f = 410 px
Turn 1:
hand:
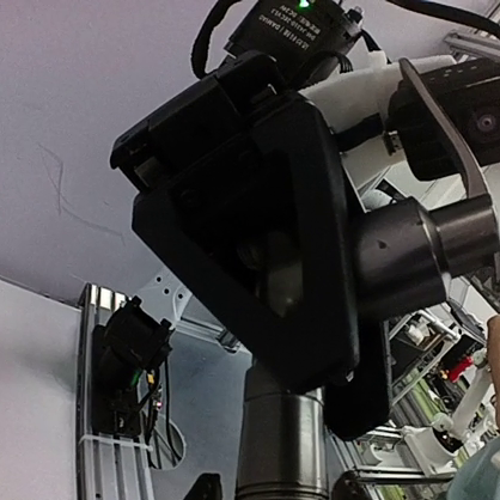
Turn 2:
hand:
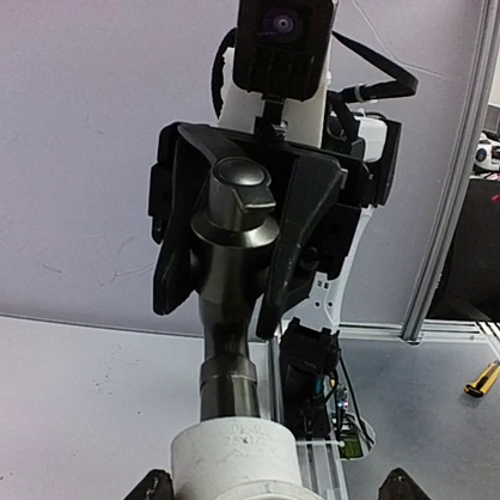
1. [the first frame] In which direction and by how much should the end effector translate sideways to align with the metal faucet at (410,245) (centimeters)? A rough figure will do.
Estimate: 3 cm to the right.
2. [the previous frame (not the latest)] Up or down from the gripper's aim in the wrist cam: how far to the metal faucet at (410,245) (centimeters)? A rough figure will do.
About 6 cm up.
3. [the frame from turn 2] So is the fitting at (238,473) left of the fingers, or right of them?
Confirmed: left.
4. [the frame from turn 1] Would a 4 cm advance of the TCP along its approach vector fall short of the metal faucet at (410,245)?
no
